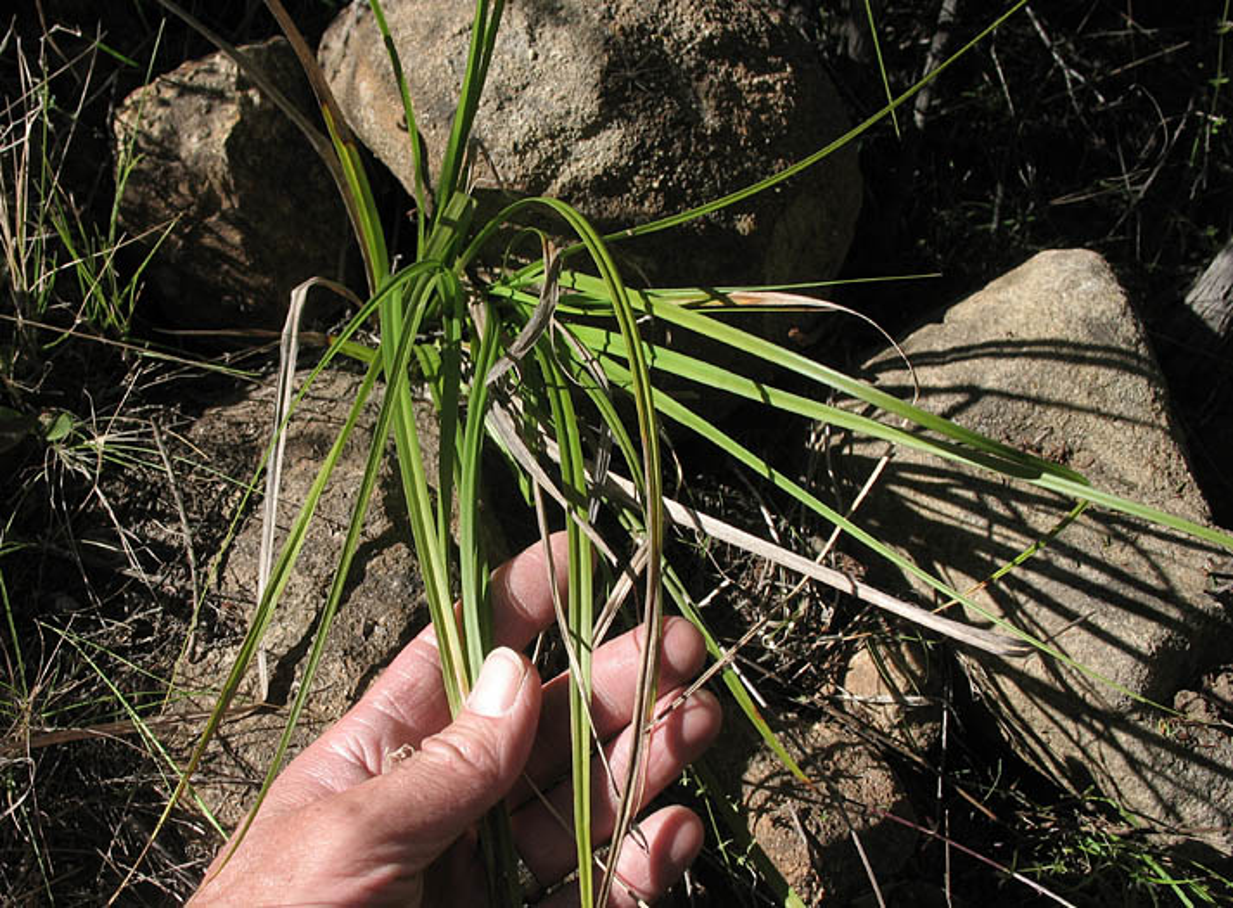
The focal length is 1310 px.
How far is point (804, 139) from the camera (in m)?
0.48
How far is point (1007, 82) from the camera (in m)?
0.56
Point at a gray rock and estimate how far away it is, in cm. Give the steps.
Pixel: (306, 590)
Endpoints: (230, 825), (351, 376)
Size in pixels = √((351 - 230)² + (825 - 376)²) = 465 px
Physical size ≈ 15.9 cm
Depth = focal length × physical size / size in pixels = 1310 × 15.9 / 465 = 44.8 cm
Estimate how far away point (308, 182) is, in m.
0.51
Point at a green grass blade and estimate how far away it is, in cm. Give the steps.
Pixel: (576, 607)
Endpoints: (545, 338), (592, 903)
Size in pixels = √((592 - 545)² + (903 - 338)²) = 567 px
Physical size ≈ 17.0 cm
Depth = focal length × physical size / size in pixels = 1310 × 17.0 / 567 = 39.3 cm
